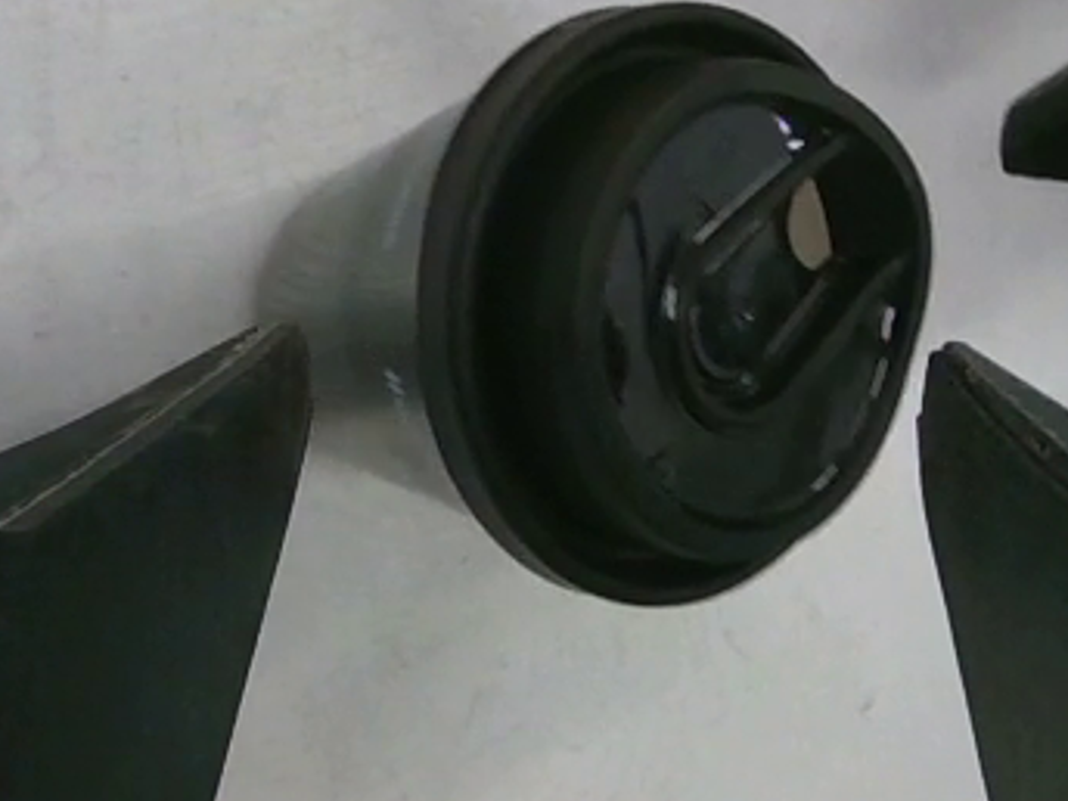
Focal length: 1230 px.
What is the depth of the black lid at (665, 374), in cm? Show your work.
Real size ≈ 7.7 cm
Opposite edges: (590, 588), (778, 55)
Apparent size = √((778 − 590)² + (588 − 55)²) = 565 px
Depth = focal length × real size / apparent size = 1230 × 7.7 / 565 = 16.8 cm
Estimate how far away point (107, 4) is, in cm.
22.7
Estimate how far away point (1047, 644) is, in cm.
9.9
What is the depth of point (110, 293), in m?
0.223
